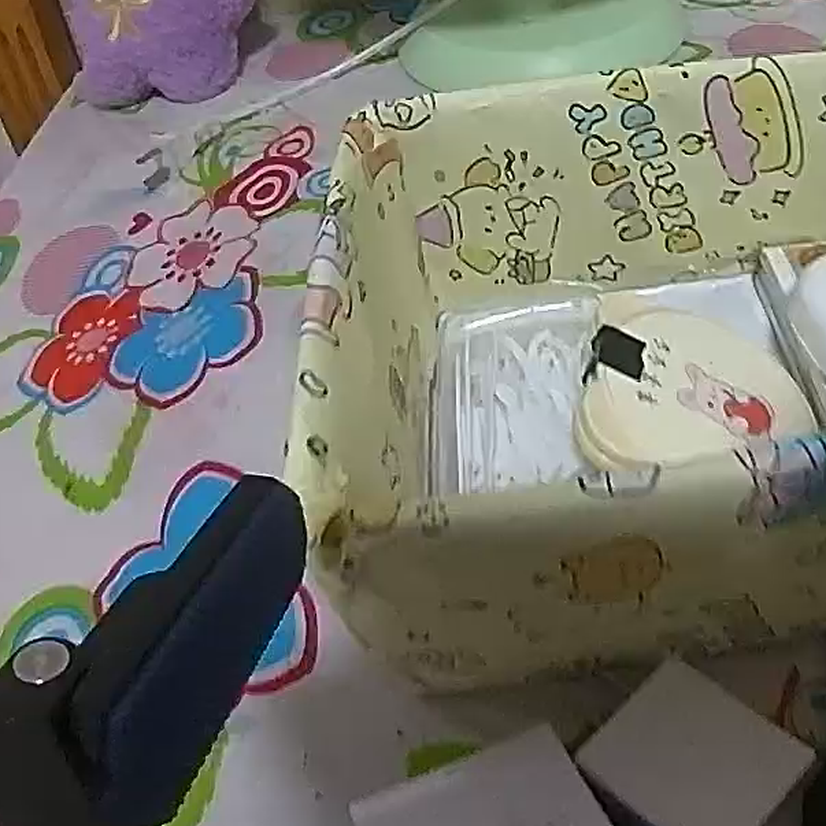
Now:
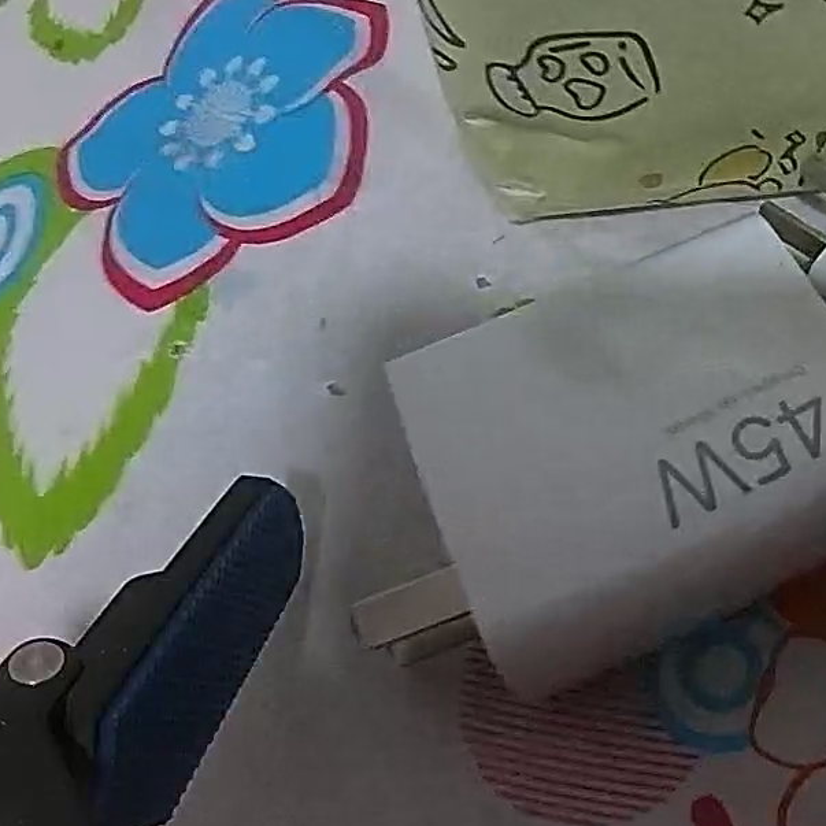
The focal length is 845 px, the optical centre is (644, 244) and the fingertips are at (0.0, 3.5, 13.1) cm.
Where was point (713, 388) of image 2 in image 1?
out of view
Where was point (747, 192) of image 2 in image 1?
[556, 681]
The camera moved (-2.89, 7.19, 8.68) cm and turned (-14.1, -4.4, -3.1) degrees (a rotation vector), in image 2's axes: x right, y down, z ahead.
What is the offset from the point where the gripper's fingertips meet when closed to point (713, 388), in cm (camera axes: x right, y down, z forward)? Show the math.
Same point in image 1: out of view, so can't triangulate
Estimated depth: about 10.0 cm
Right of the camera = (x - centre x) * depth / focal length = (713 - 644) * 10.0 / 845 = 0.8 cm
Down from the camera = (y - centre y) * depth / focal length = (388 - 244) * 10.0 / 845 = 1.7 cm
Offset = (right, down, depth) - fingertips = (0.8, 1.7, 10.0) - (0.0, 3.5, 13.1) = (0.8, -1.8, -3.1) cm
If I closed now, would that point be between the fingertips? no
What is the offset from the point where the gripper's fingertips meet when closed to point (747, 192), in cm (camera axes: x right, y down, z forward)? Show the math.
Same point in image 1: (556, 681)
Lens distortion: too large to triangulate
Estimated depth: about 14.3 cm
Right of the camera = (x - centre x) * depth / focal length = (747 - 644) * 14.3 / 845 = 1.7 cm
Down from the camera = (y - centre y) * depth / focal length = (192 - 244) * 14.3 / 845 = -0.9 cm
Offset = (right, down, depth) - fingertips = (1.7, -0.9, 14.3) - (0.0, 3.5, 13.1) = (1.7, -4.4, 1.2) cm
If I closed now, would that point be between the fingertips? no
